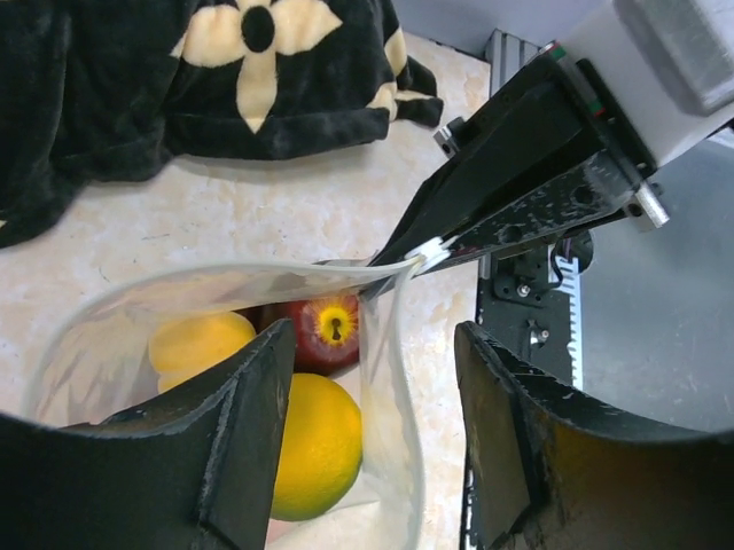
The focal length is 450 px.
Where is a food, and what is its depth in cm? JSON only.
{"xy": [319, 463], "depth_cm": 21.6}
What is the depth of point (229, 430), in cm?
8.5
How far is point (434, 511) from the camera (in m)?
0.406
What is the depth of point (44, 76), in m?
0.311
